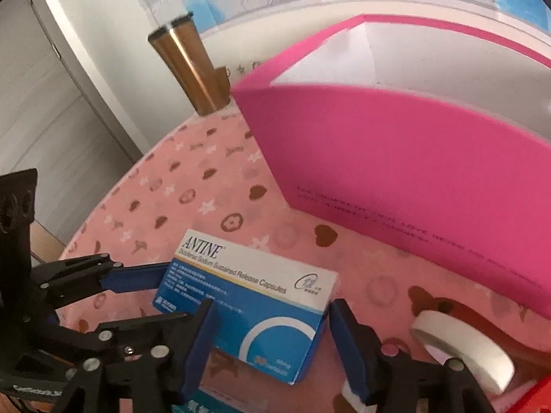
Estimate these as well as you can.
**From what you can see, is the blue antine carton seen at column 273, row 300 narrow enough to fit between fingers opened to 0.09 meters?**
Yes.

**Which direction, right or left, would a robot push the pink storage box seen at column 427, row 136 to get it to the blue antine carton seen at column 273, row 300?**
Left.

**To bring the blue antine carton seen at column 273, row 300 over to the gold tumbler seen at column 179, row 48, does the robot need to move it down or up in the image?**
Up.

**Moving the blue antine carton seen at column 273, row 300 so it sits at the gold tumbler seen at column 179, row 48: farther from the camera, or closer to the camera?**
Farther.

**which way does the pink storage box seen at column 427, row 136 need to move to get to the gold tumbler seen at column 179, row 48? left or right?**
Left.

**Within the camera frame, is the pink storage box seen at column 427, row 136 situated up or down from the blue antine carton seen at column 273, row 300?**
Up.

